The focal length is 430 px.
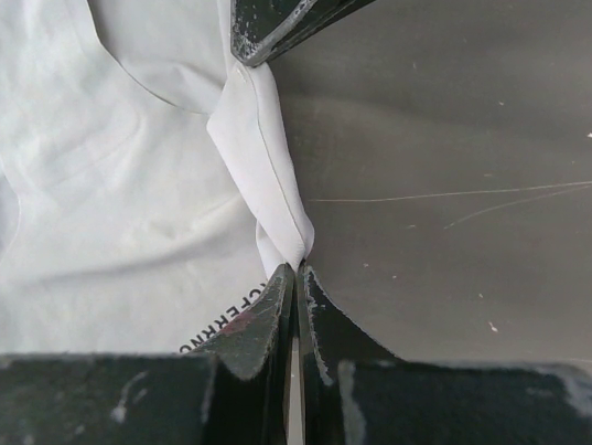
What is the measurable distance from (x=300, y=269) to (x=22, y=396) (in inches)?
4.23

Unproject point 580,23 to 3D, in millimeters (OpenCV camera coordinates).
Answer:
(145, -101, 213)

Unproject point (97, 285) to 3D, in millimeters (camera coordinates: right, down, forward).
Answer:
(-104, 33, 229)

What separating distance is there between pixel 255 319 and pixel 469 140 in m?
0.17

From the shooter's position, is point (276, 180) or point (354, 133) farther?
point (354, 133)

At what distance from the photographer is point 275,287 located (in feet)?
0.39

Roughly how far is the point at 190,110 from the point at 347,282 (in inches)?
4.70

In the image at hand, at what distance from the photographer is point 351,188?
22.3cm

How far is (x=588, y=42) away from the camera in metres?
0.21

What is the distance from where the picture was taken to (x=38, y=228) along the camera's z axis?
226 millimetres

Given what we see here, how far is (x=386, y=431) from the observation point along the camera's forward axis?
0.100 feet

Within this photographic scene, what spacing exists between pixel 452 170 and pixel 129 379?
213mm

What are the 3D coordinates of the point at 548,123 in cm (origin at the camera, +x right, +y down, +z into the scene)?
(13.1, -5.1, 21.8)

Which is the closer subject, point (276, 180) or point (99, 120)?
point (276, 180)

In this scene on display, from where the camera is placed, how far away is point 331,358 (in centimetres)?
7.4

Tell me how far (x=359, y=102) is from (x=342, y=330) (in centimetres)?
15.5

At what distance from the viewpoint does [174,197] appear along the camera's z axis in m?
0.22

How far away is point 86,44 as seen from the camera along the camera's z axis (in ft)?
0.71

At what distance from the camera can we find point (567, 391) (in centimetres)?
3.2

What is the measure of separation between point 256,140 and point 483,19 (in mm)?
141

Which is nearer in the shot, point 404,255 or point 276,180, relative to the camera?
point 276,180
